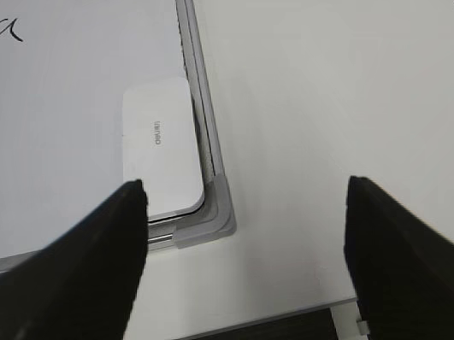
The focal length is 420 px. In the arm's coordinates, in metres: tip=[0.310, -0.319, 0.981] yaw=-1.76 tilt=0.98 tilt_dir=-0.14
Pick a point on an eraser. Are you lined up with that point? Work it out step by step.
Eraser: pixel (159, 145)
Where the gripper would land if lowered vertically: (264, 311)
Error right in the picture: about -0.085 m
Error up in the picture: about 0.131 m
Picture right, in the arm's axes = (cos(yaw), sin(yaw)) = (cos(-1.76), sin(-1.76)) = (-0.188, -0.982)
Picture up, in the arm's axes = (-sin(yaw), cos(yaw)) = (0.982, -0.188)
Move = error right * picture right + error up * picture up = -0.085 * (-0.188, -0.982) + 0.131 * (0.982, -0.188) = (0.145, 0.059) m
New position = tip + move = (0.310, -0.319) + (0.145, 0.059) = (0.455, -0.260) m
Length of the move = sqrt(0.145^2 + 0.059^2) = 0.157 m
Lined up (within 0.02 m)? 0.157 >= 0.02, so no
